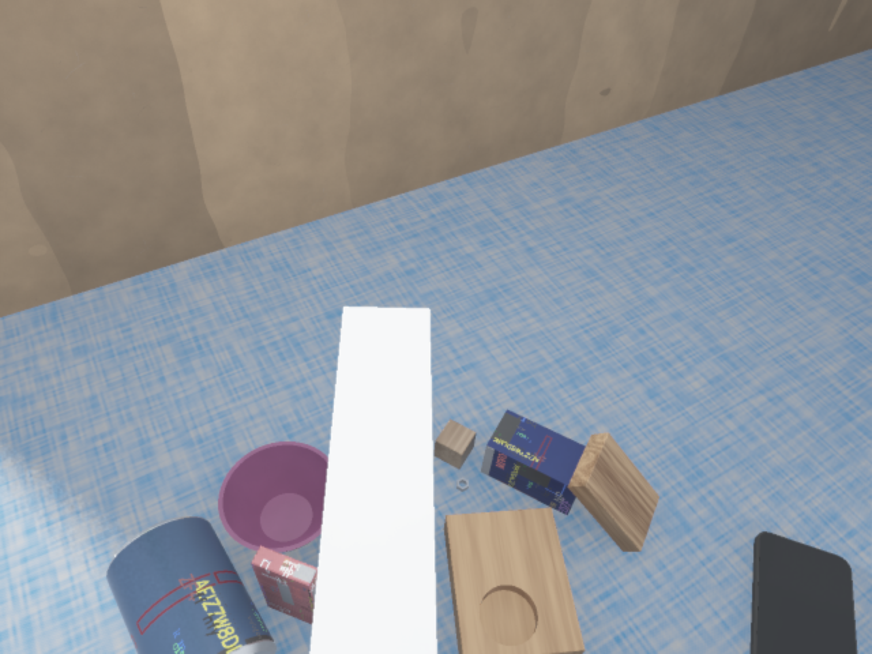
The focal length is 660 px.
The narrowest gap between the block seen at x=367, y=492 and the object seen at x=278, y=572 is 13 millimeters.
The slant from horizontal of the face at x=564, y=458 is 0 degrees.
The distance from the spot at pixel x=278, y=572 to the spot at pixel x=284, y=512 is 111 millimeters.
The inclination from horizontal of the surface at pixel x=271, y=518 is 0 degrees.
